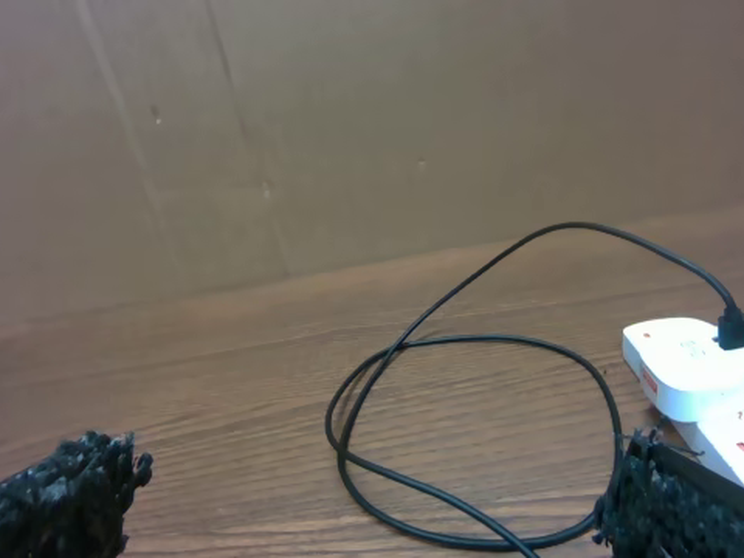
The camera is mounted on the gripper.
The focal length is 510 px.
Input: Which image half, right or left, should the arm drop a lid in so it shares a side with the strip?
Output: right
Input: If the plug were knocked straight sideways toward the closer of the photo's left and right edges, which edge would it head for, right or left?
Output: right
